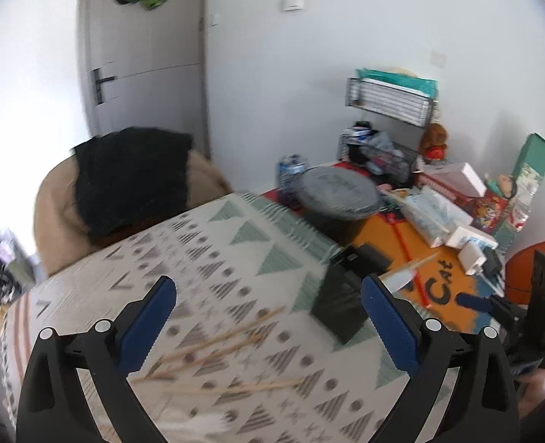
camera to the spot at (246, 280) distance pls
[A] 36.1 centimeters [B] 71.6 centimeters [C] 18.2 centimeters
A
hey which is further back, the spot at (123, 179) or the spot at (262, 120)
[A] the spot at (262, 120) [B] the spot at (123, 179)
A
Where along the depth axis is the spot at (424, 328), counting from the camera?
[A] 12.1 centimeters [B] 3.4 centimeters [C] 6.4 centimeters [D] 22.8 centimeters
C
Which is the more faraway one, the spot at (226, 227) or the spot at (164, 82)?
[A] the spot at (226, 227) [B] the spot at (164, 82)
B
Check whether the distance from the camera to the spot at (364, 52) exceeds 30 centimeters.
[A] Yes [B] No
A
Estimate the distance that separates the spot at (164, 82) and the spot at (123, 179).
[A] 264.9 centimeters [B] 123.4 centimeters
B
